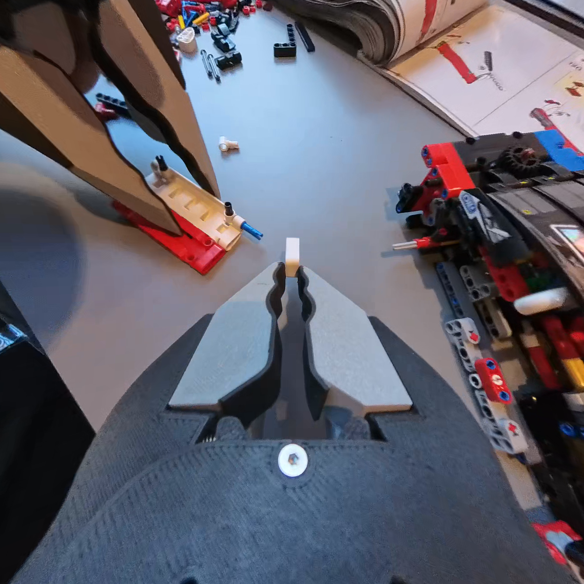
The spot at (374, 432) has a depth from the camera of 6.0 centimetres.
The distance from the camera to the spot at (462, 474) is 5.1 centimetres.
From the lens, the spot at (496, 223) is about 11.8 centimetres away.
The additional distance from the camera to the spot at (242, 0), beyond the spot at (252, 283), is 15.3 centimetres.
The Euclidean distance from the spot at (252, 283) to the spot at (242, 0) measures 35.2 centimetres.
